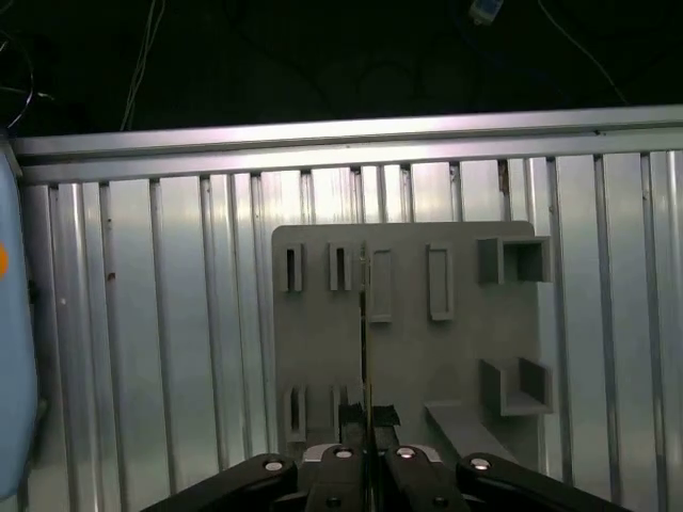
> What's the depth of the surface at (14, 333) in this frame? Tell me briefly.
0.291 meters.
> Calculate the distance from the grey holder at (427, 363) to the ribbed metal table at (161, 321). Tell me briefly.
roughly 0.213 meters
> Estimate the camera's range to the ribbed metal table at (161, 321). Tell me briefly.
The ribbed metal table at (161, 321) sits about 0.335 meters away.
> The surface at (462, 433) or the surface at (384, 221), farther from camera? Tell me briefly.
Probably the surface at (384, 221).
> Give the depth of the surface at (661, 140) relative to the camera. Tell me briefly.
Looks like 0.343 meters.
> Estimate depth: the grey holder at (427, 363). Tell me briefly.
About 0.331 meters from the camera.
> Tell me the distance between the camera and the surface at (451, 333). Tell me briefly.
Depth: 0.332 meters.
